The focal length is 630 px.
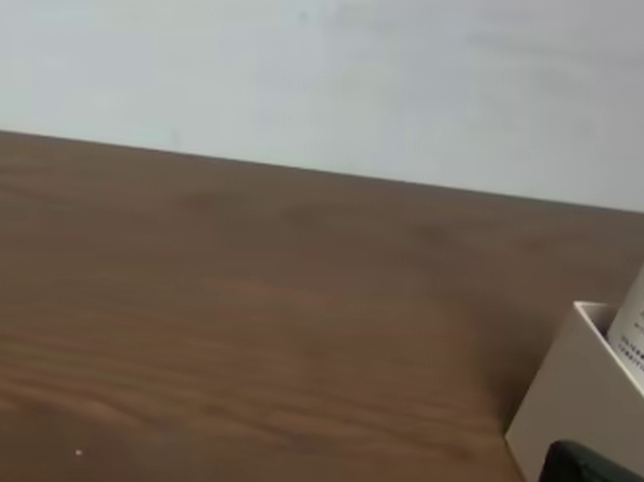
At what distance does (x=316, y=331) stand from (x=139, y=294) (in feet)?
0.382

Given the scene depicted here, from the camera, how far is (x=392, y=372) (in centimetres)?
38.5

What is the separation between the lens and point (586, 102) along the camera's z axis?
0.615 metres

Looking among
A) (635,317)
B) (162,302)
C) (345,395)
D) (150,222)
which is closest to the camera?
(635,317)

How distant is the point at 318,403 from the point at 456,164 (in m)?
0.354

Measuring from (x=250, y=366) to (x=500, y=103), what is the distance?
0.375 metres

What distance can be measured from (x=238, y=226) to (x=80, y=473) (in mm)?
261

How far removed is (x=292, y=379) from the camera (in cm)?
36.0

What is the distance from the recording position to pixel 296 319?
41.1 cm

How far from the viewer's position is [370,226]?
0.546m

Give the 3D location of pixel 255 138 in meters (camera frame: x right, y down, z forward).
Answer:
(-0.065, -0.097, 0.604)

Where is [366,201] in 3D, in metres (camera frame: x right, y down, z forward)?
(0.038, -0.036, 0.587)

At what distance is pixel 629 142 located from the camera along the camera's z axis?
2.099 ft

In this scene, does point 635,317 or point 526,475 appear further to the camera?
point 526,475

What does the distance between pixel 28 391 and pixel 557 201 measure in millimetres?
536

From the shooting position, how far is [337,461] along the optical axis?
12.40 inches

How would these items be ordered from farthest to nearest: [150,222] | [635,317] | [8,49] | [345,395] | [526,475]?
[8,49]
[150,222]
[345,395]
[526,475]
[635,317]

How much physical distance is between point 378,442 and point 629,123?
44.3 cm

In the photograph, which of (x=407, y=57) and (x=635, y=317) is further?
(x=407, y=57)

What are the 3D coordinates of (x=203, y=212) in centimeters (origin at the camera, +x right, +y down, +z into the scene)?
(-9.8, -2.3, 51.0)

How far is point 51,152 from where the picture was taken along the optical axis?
0.554 metres

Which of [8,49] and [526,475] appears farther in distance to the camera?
[8,49]

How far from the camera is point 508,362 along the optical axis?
418 mm
